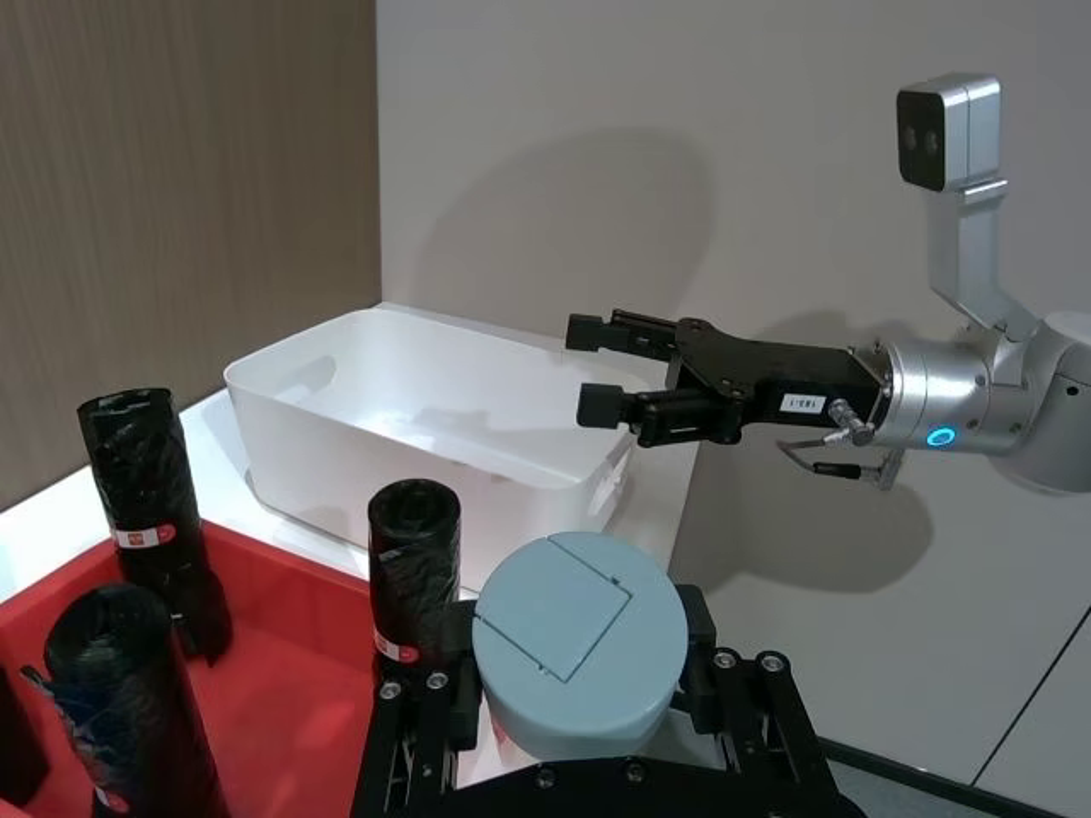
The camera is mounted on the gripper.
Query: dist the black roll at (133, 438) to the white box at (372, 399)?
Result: They're about 12.9 in apart.
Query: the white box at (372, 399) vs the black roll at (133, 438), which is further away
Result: That would be the white box.
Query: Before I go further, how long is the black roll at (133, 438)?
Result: Around 6.1 in long.
